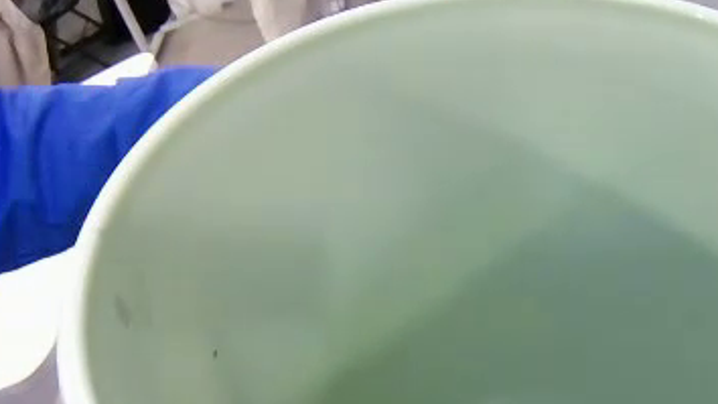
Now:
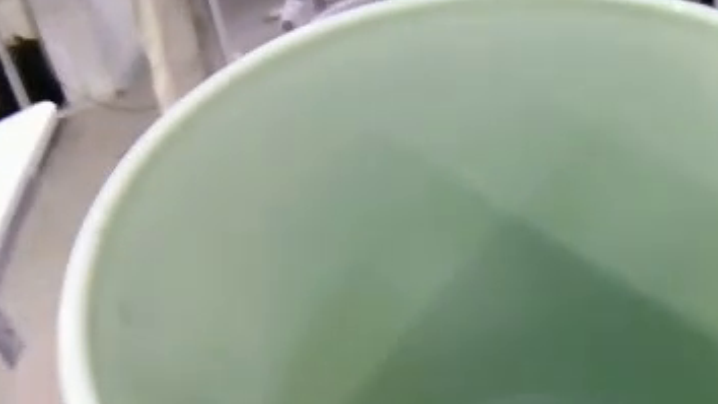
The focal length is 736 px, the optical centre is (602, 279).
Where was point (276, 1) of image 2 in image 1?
out of view
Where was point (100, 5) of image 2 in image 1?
out of view
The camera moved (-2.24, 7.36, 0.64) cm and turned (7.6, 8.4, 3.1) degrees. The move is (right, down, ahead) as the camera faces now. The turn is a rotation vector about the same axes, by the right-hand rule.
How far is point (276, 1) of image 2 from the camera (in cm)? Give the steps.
Same point in image 1: out of view, so can't triangulate
Depth by eye ≈ 334.7 cm
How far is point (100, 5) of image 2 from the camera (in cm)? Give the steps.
Same point in image 1: out of view, so can't triangulate
Depth by eye ≈ 252.3 cm
